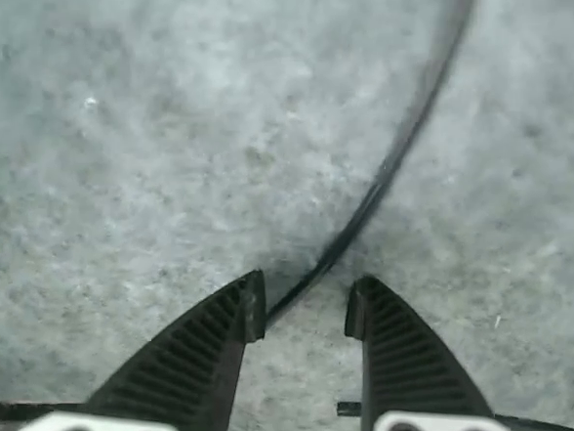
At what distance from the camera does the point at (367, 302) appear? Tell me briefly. Measured from the camera, the point at (367, 302) is 0.115m away.
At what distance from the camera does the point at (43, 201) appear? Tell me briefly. Measured from the camera, the point at (43, 201) is 0.128m away.
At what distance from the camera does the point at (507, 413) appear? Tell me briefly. Measured from the camera, the point at (507, 413) is 0.159m away.
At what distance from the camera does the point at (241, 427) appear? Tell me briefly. Measured from the camera, the point at (241, 427) is 0.174m away.
